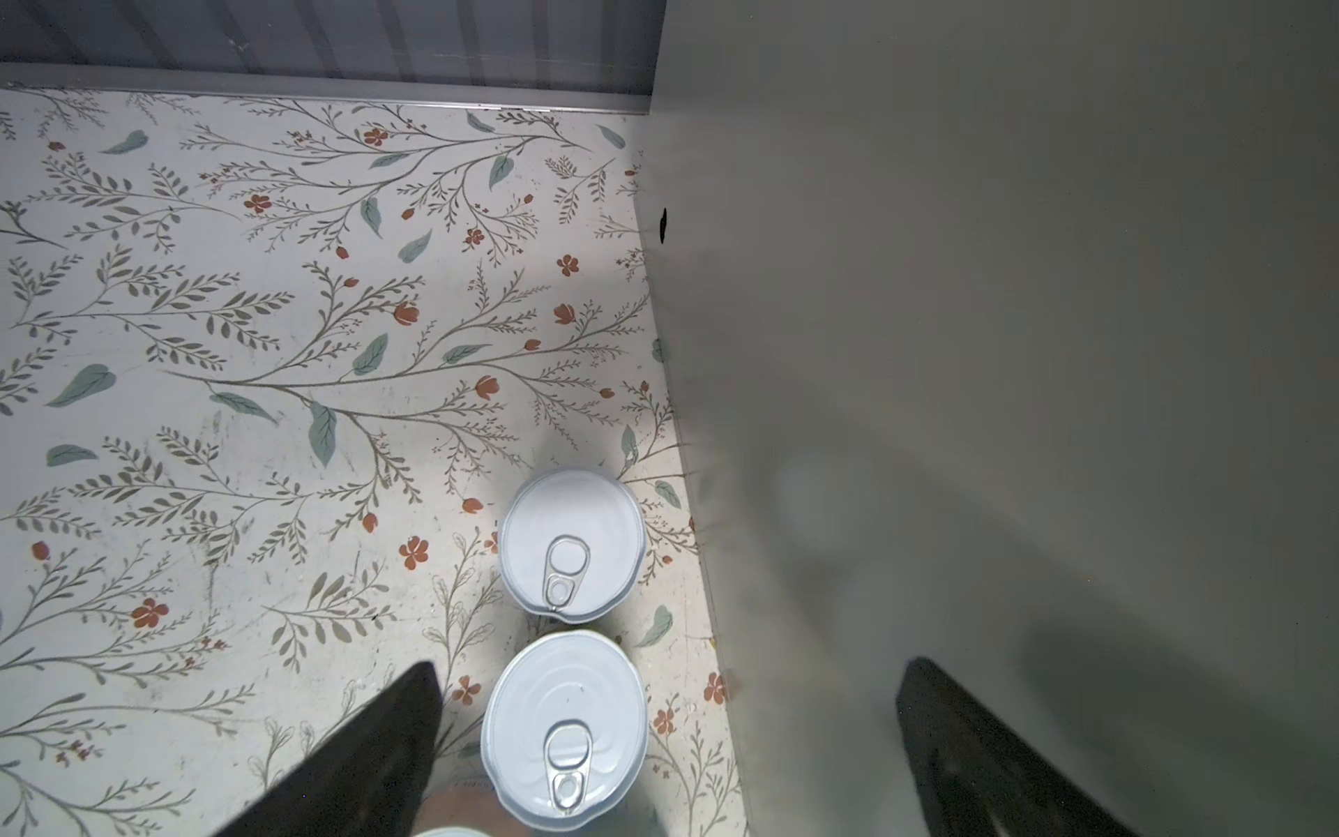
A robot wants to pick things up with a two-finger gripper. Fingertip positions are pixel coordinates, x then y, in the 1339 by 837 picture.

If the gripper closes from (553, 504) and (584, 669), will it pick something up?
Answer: No

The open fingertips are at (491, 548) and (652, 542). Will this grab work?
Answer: Yes

